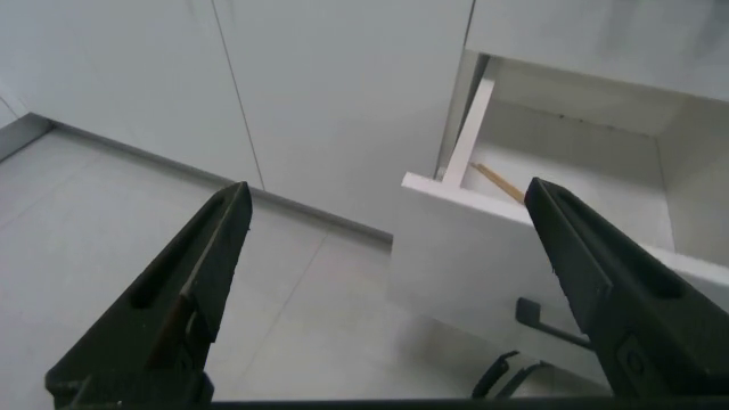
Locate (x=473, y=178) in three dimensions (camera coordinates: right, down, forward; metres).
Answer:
(0.169, -0.038, 0.562)

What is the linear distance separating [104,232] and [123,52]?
445 mm

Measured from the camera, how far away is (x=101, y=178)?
3.375ft

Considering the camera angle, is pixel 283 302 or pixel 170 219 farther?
pixel 170 219

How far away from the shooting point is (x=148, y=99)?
802 mm

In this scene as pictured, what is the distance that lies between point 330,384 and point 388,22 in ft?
2.052

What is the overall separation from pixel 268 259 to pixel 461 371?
0.482 metres

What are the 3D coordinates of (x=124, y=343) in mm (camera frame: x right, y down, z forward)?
(-43, 26, 69)

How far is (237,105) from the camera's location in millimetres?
709

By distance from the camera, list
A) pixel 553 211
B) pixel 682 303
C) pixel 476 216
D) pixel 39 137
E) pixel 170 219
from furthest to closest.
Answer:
1. pixel 39 137
2. pixel 170 219
3. pixel 476 216
4. pixel 553 211
5. pixel 682 303

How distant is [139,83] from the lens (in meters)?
0.776

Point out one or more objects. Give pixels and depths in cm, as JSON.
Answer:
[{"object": "floor", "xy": [114, 170], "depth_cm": 104.6}]

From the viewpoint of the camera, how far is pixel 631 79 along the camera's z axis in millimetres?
426

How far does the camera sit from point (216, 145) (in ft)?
2.702

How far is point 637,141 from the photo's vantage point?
2.029 feet

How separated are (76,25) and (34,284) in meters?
0.564

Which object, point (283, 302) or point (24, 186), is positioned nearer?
point (283, 302)

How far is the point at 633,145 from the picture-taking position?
61.3cm
